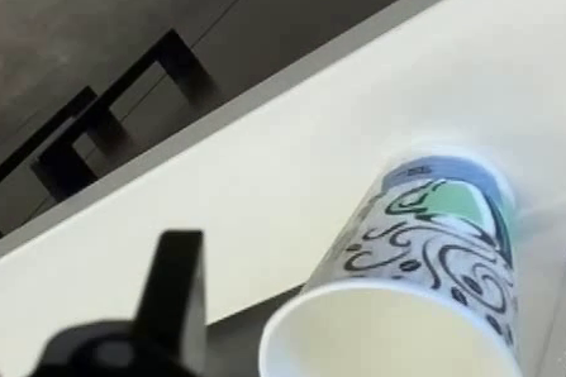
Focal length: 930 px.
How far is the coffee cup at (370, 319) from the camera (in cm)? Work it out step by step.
Actual span ≈ 8.0 cm
Opposite edges: (267, 326), (516, 310)
Span in pixels = √((516 − 267)² + (326 − 310)²) = 250 px
Distance = focal length × actual span / span in pixels = 930 × 8.0 / 250 = 29.8 cm
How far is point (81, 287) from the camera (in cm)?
48.2
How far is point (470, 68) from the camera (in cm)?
35.4
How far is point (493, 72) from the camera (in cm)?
35.2
